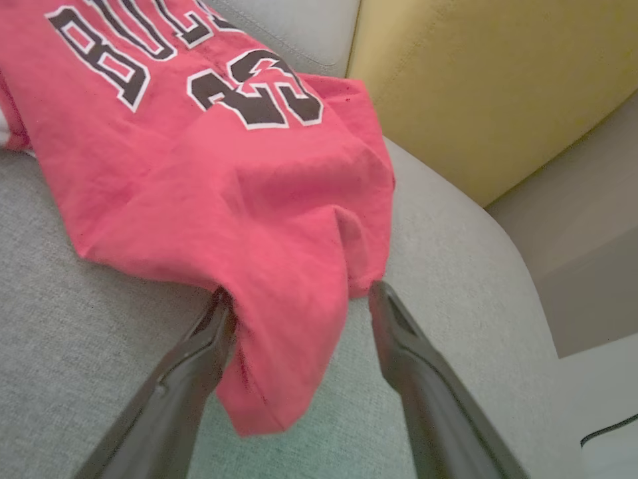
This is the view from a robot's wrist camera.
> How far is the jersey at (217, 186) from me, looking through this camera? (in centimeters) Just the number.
12.7
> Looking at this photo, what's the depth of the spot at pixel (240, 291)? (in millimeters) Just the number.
105
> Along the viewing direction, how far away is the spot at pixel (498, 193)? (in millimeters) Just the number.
584
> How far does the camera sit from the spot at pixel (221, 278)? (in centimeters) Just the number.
10.3
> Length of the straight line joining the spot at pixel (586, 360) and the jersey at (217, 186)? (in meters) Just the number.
0.750
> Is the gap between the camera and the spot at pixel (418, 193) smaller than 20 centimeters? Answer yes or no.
No
